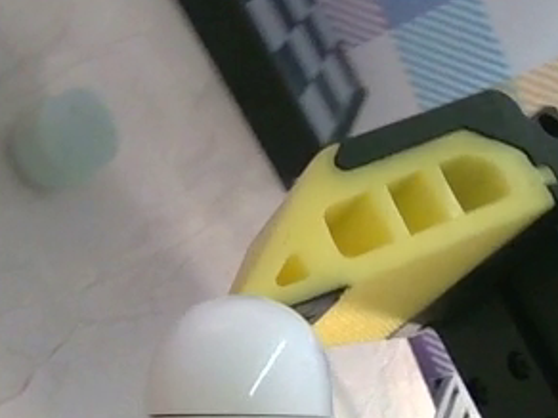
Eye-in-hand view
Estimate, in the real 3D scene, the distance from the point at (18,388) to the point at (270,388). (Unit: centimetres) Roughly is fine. 25 cm
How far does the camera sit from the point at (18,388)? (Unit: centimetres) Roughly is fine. 30 cm
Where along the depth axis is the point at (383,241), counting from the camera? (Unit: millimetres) 131 mm
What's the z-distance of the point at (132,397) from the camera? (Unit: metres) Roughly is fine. 0.36 m
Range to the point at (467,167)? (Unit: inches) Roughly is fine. 5 in
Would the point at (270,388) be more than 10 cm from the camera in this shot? no
